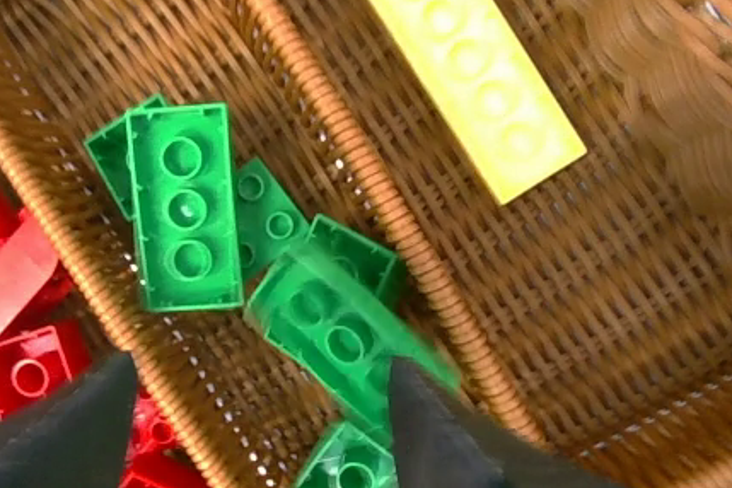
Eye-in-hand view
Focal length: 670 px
<question>To drag the green brick near [180, 154] away from the centre of the photo, which way should it be pulled, left or right?</question>
<answer>Left.</answer>
<question>In photo terms, if a rope tied to the brown woven wicker tray near [623, 309] is pulled leftwards, does the brown woven wicker tray near [623, 309] move away from the centre or toward the centre?</question>
<answer>Toward the centre.</answer>
<question>Say the brown woven wicker tray near [623, 309] is blown leftward. Does it drift toward the middle or the edge of the image?</question>
<answer>The middle.</answer>
